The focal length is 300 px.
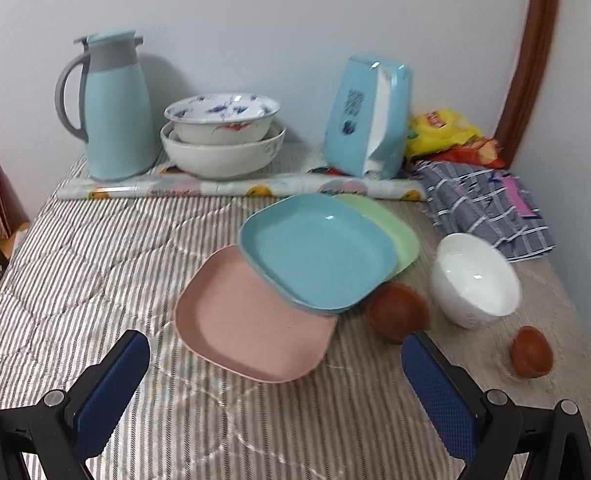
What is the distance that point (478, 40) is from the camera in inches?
18.44

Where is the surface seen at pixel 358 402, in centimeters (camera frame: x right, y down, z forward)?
(5.8, 14.5, 24.0)

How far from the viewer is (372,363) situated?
27.0 centimetres

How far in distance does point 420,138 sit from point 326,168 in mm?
194

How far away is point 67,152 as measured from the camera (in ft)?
1.615

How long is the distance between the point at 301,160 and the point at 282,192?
13.1 cm

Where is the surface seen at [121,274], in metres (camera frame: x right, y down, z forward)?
(-0.199, 0.039, 0.305)

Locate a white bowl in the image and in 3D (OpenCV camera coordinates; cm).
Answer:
[476,282], at (23.2, 5.2, 33.5)

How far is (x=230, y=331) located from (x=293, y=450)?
0.126 m

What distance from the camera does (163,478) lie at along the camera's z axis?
16.6 centimetres

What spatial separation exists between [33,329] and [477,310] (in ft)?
1.548

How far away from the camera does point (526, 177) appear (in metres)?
0.587

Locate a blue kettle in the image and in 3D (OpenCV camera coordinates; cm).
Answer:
(368, 117), at (11.3, -18.8, 42.9)

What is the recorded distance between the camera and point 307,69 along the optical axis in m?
0.497

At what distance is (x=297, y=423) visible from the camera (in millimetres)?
220

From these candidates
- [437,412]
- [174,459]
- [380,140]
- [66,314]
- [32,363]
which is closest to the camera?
[437,412]

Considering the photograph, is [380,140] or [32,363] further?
[380,140]

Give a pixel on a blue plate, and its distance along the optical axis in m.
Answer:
(316, 250), 0.320 m

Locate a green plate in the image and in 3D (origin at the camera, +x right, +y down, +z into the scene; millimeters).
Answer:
(395, 225), at (134, -20, 392)

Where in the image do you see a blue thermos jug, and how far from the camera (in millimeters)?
(112, 107), 355 millimeters

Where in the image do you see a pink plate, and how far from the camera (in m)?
(247, 323), 0.283 m

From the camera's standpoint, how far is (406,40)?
1.552ft

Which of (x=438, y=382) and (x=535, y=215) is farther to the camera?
(x=535, y=215)
